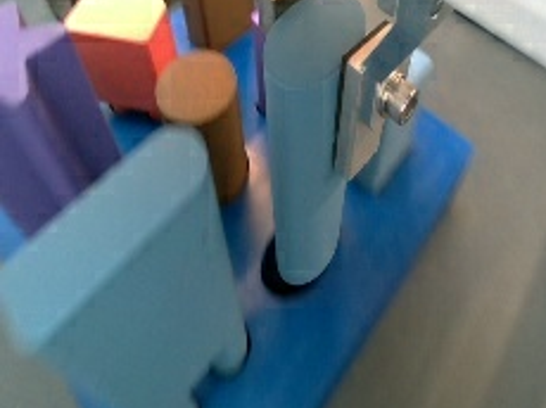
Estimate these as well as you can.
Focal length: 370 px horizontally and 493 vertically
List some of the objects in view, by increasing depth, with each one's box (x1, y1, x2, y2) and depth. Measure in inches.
1. purple star block: [21, 24, 119, 183]; 4.8 in
2. purple block: [0, 2, 119, 235]; 4.8 in
3. brown cylinder: [157, 50, 249, 204]; 7.2 in
4. light blue block: [356, 50, 434, 195]; 8.0 in

